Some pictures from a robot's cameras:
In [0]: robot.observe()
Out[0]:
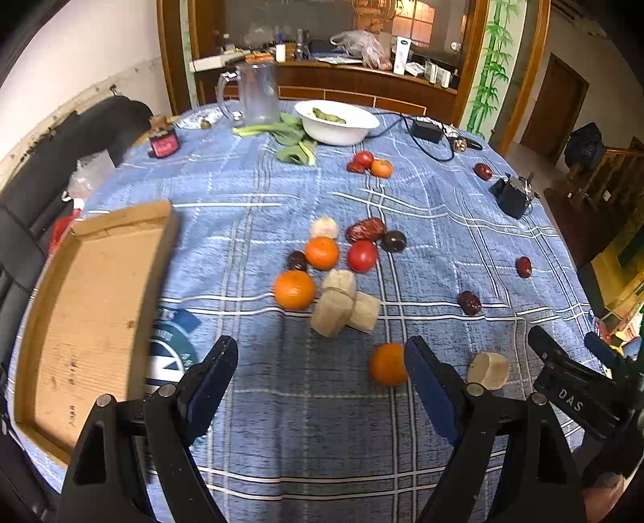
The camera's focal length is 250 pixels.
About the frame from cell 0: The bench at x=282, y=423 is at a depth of 161 mm.
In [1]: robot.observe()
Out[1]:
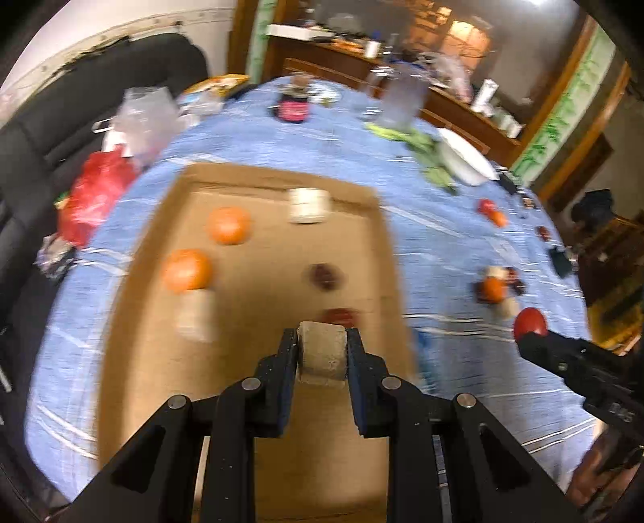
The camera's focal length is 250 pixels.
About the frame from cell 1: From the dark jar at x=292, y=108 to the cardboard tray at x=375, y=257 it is 290 mm.
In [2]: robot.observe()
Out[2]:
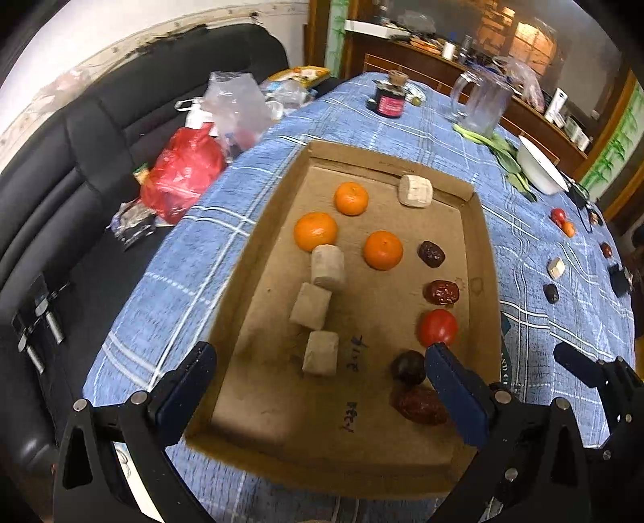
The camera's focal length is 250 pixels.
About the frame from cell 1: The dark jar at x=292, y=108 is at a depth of 339 mm.
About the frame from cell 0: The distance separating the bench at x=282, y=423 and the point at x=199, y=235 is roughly 217 mm.
